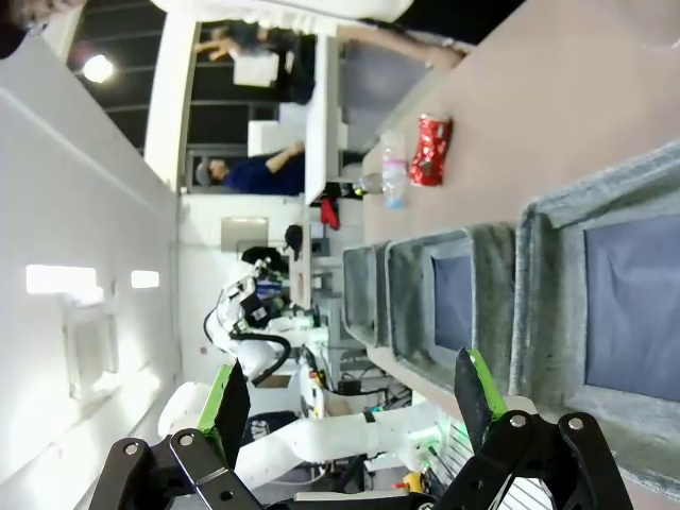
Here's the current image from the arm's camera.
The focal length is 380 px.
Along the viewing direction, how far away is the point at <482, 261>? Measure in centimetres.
44.0
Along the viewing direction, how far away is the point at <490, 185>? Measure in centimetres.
51.8
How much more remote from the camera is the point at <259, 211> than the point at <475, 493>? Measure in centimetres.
569.9
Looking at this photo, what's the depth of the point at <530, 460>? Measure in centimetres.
8.3
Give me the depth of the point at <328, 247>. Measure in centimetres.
534.8
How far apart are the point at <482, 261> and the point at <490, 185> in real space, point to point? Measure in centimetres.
14.2
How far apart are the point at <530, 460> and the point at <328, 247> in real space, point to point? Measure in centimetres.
527.6
